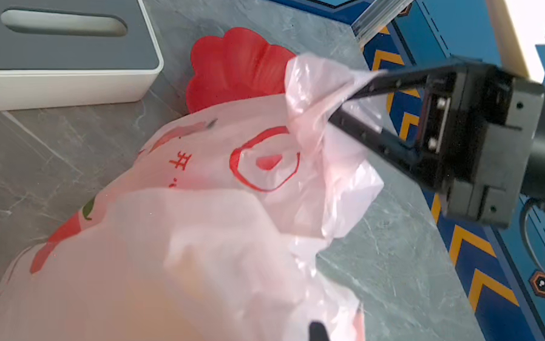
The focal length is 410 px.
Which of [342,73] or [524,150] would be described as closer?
[524,150]

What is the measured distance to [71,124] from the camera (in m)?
0.46

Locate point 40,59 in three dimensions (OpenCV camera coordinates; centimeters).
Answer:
(-21.9, -10.1, 39.9)

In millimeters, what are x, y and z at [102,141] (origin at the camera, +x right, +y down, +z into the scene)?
(-186, -33, 467)

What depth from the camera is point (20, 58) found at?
0.39 m

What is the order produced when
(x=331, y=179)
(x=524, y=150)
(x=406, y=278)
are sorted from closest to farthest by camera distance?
(x=524, y=150) < (x=331, y=179) < (x=406, y=278)

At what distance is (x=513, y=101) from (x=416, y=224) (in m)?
0.61

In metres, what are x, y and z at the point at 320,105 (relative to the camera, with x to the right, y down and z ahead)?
(0.026, -0.034, 0.216)

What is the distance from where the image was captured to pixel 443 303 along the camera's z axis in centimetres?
69.6

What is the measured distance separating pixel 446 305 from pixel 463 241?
156 millimetres

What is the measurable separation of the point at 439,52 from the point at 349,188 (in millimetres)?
726

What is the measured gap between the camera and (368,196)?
23.2cm

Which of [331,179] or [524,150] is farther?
[331,179]

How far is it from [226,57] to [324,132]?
40.9 centimetres

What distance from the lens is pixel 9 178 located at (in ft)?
1.33

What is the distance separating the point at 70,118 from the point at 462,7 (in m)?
0.73

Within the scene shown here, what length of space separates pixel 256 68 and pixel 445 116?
45.7cm

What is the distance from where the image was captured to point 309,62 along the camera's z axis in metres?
0.22

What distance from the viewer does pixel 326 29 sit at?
33.24 inches

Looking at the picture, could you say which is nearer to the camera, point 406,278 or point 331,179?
point 331,179

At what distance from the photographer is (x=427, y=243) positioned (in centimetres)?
73.9

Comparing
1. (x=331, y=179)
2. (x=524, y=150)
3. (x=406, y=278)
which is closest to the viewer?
(x=524, y=150)

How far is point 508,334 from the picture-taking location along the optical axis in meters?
0.74
